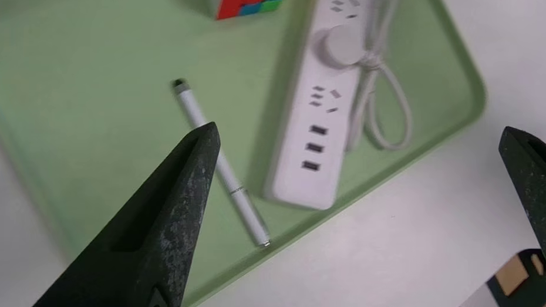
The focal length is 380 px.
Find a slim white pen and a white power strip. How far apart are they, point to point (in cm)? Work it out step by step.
Slim white pen: at (239, 194), depth ≈ 28.3 cm
White power strip: at (307, 163), depth ≈ 28.3 cm
Offset in the image plane ≈ 5.6 cm
Depth offset = 28.3 - 28.3 = 0.0 cm
Straight-line distance = sqrt(offset in the image plane^2 + depth offset^2) = sqrt(5.6^2 + 0.0^2) = 5.6 cm
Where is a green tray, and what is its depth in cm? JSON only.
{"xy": [85, 26], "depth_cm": 26.6}
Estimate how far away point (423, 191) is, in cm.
35.8
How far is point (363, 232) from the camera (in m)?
0.33
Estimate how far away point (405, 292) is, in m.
0.33
